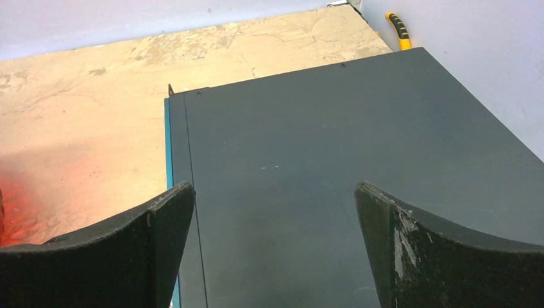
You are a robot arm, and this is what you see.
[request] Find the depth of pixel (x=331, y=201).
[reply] Seen from the camera, pixel (x=331, y=201) lies at a depth of 204 millimetres.
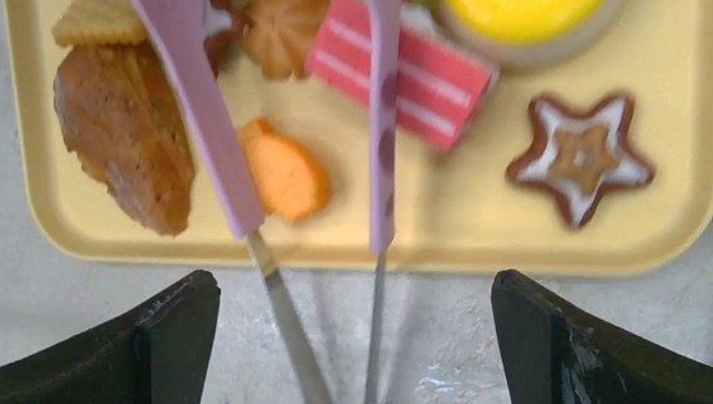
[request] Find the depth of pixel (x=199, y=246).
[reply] Seen from the camera, pixel (x=199, y=246) lies at a depth of 267 millimetres.
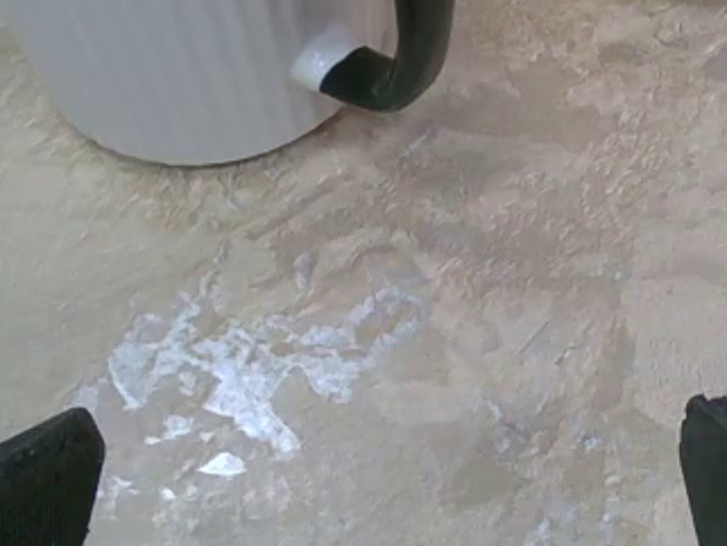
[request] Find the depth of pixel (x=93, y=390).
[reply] Seen from the camera, pixel (x=93, y=390) lies at a depth of 206 millimetres.
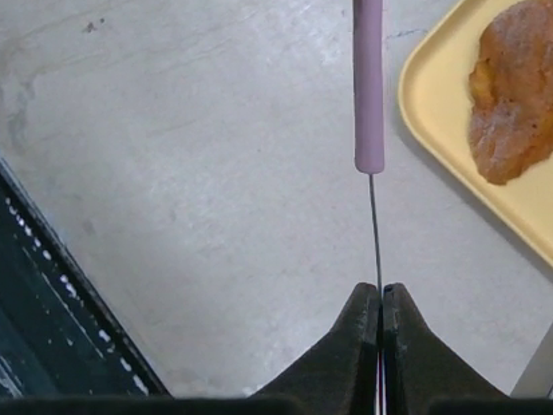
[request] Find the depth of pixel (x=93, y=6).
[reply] Seen from the camera, pixel (x=93, y=6) lies at a depth of 359 millimetres.
